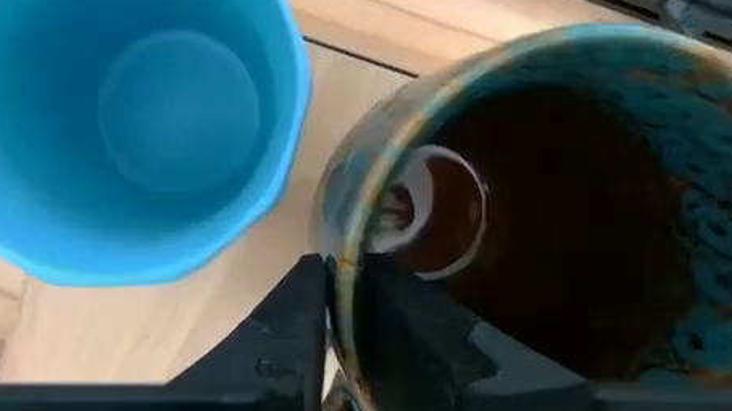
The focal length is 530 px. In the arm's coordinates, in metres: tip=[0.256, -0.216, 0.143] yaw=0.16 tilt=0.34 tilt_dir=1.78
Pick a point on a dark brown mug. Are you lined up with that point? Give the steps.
Dark brown mug: at (563, 205)
Going straight down, the gripper lands at: (351, 274)
Error right in the picture ~ 0.076 m
Error up in the picture ~ 0.011 m
Picture right, in the arm's axes = (cos(yaw), sin(yaw)) = (cos(0.16), sin(0.16)) = (0.987, 0.159)
Picture up, in the arm's axes = (-sin(yaw), cos(yaw)) = (-0.159, 0.987)
Move = error right * picture right + error up * picture up = 0.076 * (0.987, 0.159) + 0.011 * (-0.159, 0.987) = (0.073, 0.023) m
Goal = tip + move = (0.256, -0.216) + (0.073, 0.023) = (0.329, -0.193) m
Length of the move = sqrt(0.073**2 + 0.023**2) = 0.077 m
Lined up (within 0.02 m)? 0.077 >= 0.02, so no
